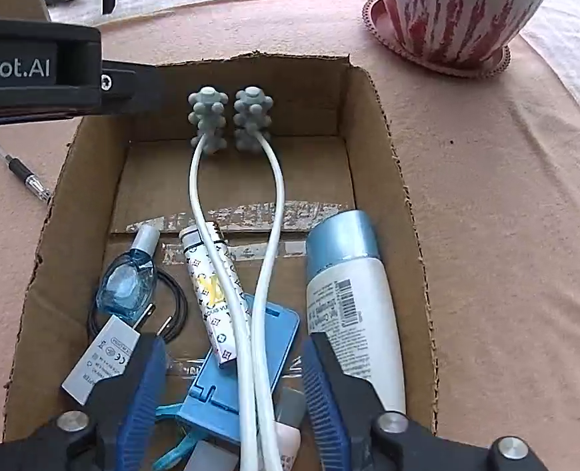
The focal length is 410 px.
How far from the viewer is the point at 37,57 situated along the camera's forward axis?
65mm

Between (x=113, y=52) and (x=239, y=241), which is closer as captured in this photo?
(x=239, y=241)

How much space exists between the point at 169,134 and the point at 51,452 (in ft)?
0.80

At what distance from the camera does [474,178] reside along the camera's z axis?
27.4 cm

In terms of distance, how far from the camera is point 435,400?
0.460 feet

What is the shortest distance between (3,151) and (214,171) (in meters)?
0.19

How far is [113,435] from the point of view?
70 millimetres

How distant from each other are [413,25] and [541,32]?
240 mm

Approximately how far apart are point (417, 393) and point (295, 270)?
4.05 inches

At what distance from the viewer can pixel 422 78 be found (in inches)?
12.88

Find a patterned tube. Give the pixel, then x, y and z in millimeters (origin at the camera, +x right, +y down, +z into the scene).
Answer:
[209,283], at (-39, 24, 198)

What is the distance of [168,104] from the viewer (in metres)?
0.25

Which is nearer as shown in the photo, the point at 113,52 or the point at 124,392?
the point at 124,392

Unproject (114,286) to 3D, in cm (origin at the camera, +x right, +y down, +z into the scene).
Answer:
(-9.5, 2.8, 20.7)

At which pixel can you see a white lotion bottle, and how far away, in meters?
(355,301), 0.179 meters

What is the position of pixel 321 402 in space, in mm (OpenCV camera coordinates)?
(8, 40, 93)

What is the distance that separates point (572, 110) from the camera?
321 millimetres

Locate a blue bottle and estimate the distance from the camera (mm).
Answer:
(126, 278), 210 mm

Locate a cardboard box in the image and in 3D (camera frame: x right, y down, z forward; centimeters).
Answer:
(389, 149), at (5.1, -4.3, 20.2)

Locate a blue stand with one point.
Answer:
[229,376]

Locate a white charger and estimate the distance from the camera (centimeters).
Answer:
(103, 355), 17.5 centimeters

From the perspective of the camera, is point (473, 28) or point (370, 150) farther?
point (473, 28)

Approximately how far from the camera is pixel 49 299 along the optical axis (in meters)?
0.17
